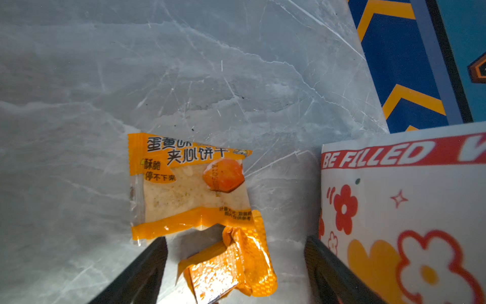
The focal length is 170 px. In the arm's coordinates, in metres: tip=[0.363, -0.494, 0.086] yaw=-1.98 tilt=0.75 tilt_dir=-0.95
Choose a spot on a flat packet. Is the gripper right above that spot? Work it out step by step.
Flat packet: pixel (189, 184)
Where the gripper would land: (211, 228)
Gap right in the image ≈ -0.018 m
Gap up in the image ≈ 0.031 m
Image right, in the arm's axes = (cos(yaw), sin(yaw)) = (cos(-1.98), sin(-1.98)) = (-0.398, -0.917)
Image up, in the arm's axes = (-sin(yaw), cos(yaw)) = (0.917, -0.398)
Move = gap right · image right + gap up · image up = -0.018 · (-0.398, -0.917) + 0.031 · (0.917, -0.398) = (0.036, 0.004) m
Goal = tip + move = (0.363, -0.494) + (0.036, 0.004) = (0.399, -0.490) m
Length of the move = √(0.036² + 0.004²) = 0.036 m
Lined up (within 0.02 m)? 0.036 ≥ 0.02, so no
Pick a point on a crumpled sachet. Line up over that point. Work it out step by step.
Crumpled sachet: pixel (230, 271)
Where the gripper would land: (211, 228)
Gap right in the image ≈ 0.020 m
Gap up in the image ≈ -0.035 m
Image right, in the arm's axes = (cos(yaw), sin(yaw)) = (cos(-1.98), sin(-1.98)) = (-0.398, -0.917)
Image up, in the arm's axes = (-sin(yaw), cos(yaw)) = (0.917, -0.398)
Move = gap right · image right + gap up · image up = 0.020 · (-0.398, -0.917) + (-0.035) · (0.917, -0.398) = (-0.040, -0.004) m
Goal = tip + move = (0.363, -0.494) + (-0.040, -0.004) = (0.323, -0.498) m
Length of the move = √((-0.040)² + (-0.004)²) = 0.040 m
Lined up already (within 0.02 m)? 0.040 ≥ 0.02, so no
